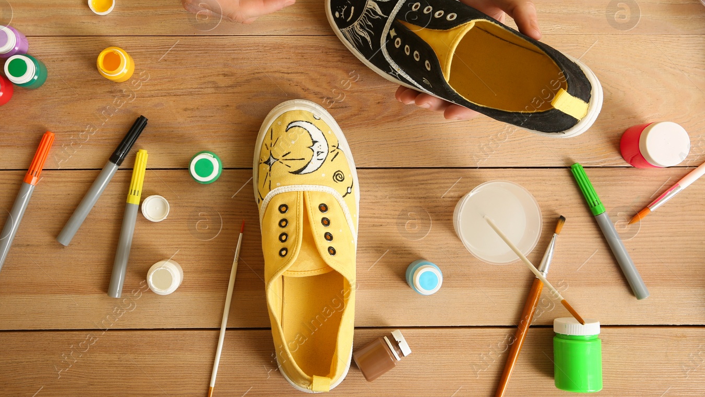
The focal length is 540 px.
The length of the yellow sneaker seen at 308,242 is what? ~27 centimetres.
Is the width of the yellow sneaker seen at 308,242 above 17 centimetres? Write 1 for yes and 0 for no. 0
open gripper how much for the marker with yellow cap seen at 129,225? ~1 centimetre.
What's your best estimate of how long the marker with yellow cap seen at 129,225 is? ~14 centimetres.
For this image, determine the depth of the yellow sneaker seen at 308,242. ~49 centimetres.
